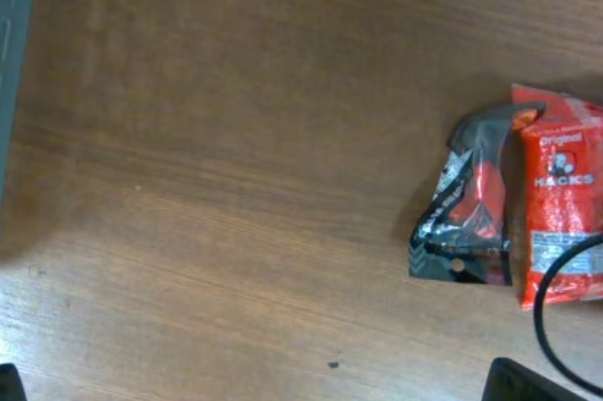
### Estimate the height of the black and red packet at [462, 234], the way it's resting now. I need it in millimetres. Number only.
35

